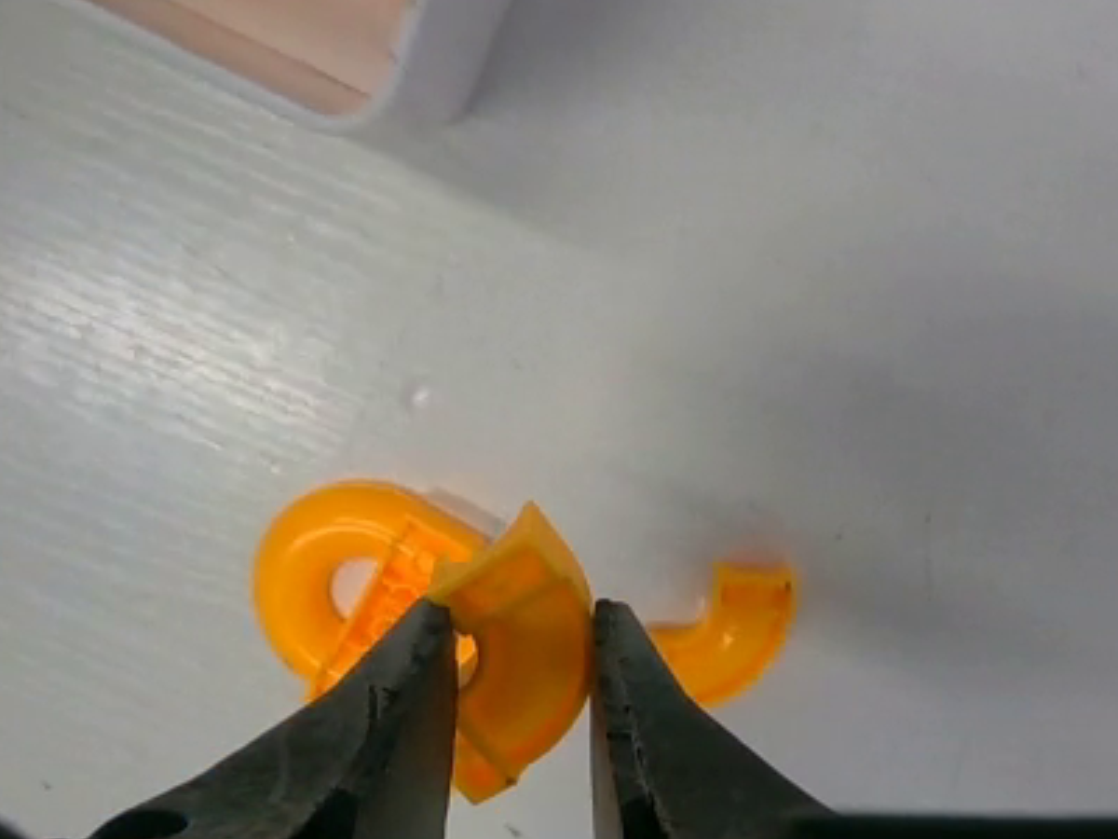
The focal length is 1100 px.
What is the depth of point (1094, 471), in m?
0.213
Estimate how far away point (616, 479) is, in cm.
21.8
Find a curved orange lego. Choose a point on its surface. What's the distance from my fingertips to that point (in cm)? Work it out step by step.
Where the fingertips would meet: at (522, 626), depth ≈ 14.9 cm
Curved orange lego: at (716, 655), depth ≈ 22.1 cm
Ahead = object depth - fingertip depth = 22.1 - 14.9 = 7.2 cm
Right of the fingertips ≈ 3.7 cm
Down from the fingertips ≈ 1.5 cm
Straight-line distance = √(ahead² + right² + down²) = √(7.2² + 3.7² + 1.5²) = 8.2 cm
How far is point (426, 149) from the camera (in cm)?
20.0
